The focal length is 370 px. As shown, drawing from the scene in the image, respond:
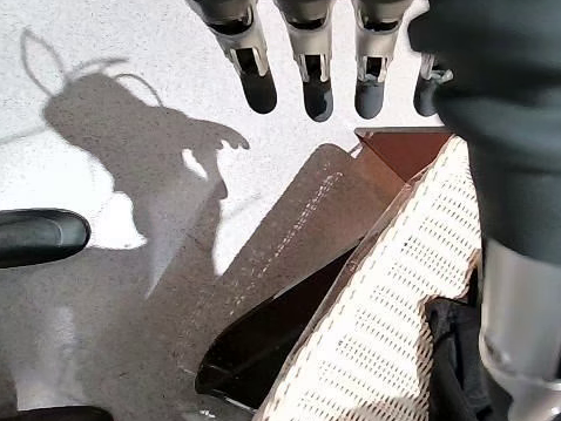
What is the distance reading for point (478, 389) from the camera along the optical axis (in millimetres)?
349

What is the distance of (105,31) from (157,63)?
0.236 feet

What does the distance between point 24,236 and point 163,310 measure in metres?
0.20

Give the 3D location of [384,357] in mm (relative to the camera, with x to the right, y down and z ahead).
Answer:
(109, 154, 374)

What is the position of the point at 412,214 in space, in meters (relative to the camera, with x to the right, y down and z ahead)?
(0.124, 0.003, 0.334)

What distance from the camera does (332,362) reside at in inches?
14.09

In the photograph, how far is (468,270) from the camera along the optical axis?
1.319ft

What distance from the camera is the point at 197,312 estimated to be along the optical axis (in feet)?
1.97

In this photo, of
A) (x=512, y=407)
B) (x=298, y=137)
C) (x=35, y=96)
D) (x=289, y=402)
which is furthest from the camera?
(x=298, y=137)

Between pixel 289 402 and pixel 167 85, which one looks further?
pixel 167 85

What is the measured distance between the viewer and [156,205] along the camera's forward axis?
572 mm

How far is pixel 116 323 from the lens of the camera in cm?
56.5

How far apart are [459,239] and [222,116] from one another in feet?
1.29

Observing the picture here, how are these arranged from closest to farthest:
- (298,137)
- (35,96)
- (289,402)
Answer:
(289,402) < (35,96) < (298,137)

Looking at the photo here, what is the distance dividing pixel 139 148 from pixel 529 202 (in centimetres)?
56.6

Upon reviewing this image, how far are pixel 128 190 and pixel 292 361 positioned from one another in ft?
1.20

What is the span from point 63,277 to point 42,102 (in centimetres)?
23.2

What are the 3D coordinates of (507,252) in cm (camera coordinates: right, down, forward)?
(3.9, 0.7, 5.9)

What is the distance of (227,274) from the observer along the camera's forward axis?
2.012ft

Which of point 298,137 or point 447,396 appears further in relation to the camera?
point 298,137

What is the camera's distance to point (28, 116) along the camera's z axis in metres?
0.51

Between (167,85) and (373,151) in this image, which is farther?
(373,151)

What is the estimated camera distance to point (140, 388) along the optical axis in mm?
581
